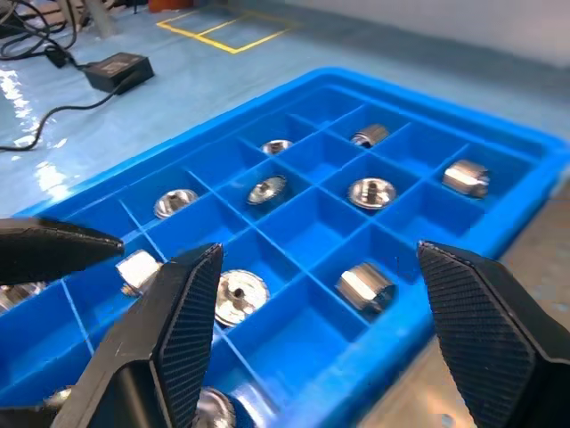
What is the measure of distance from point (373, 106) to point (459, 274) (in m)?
0.28

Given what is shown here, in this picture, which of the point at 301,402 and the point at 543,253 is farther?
the point at 543,253

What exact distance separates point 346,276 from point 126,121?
373 millimetres

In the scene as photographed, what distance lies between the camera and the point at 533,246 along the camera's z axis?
0.804ft

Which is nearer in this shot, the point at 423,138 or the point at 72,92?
the point at 423,138

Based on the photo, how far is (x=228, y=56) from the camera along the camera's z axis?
57.2 cm

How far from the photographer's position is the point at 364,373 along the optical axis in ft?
0.48

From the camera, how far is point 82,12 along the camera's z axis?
70.4 centimetres

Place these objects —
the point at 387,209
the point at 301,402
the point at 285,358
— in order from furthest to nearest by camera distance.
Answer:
the point at 387,209
the point at 285,358
the point at 301,402

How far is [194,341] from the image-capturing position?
0.08 m

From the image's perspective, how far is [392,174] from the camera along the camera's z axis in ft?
0.91

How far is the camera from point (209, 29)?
67.9 cm

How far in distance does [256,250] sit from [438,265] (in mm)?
159

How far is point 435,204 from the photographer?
0.26 m

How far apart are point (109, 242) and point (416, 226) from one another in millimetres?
205

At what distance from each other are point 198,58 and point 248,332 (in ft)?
1.70

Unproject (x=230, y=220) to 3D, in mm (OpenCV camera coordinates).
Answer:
(-38, 5, 264)

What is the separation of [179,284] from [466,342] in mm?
65

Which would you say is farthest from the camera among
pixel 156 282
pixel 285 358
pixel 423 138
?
pixel 423 138

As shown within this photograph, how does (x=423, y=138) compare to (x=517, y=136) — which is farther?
(x=423, y=138)

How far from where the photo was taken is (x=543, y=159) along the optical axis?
0.792 feet

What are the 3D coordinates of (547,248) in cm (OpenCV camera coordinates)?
(18.5, 2.4, 24.3)

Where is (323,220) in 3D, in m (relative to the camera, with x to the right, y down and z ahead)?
(0.032, 0.006, 0.268)
